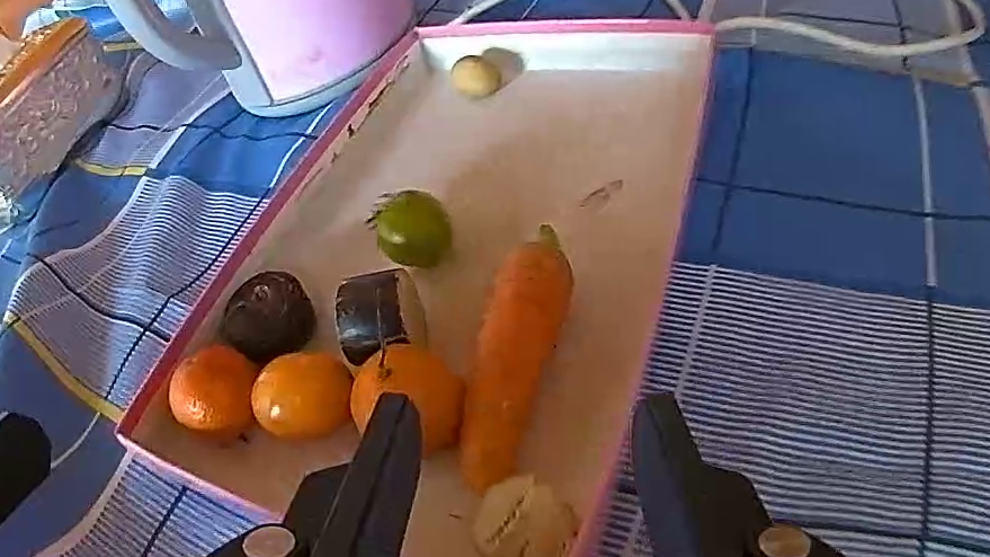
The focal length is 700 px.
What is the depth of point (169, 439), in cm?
24.3
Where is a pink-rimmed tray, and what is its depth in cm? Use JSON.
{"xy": [634, 200], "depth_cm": 30.8}
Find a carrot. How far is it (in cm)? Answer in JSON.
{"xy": [516, 343], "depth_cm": 23.4}
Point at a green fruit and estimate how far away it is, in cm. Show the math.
Pixel: (412, 228)
Opposite edges: (398, 191), (428, 269)
Size in the image = √((428 - 398)² + (269 - 191)²) = 84 px
True size ≈ 3.6 cm
Depth = focal length · true size / size in the image = 700 · 3.6 / 84 = 30.0 cm
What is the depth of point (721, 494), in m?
0.086
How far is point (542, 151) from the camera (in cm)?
34.6
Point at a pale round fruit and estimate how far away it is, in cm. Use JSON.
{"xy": [527, 527], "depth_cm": 18.3}
